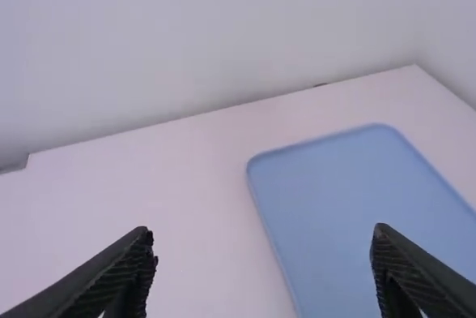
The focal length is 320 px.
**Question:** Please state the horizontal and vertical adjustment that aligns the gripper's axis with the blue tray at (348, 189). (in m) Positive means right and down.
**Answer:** [0.127, 0.211]

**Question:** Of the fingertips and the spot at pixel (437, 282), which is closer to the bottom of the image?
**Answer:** the spot at pixel (437, 282)

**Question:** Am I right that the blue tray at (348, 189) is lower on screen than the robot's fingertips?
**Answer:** no

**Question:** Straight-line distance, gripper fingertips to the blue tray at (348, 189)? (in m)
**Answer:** 0.393

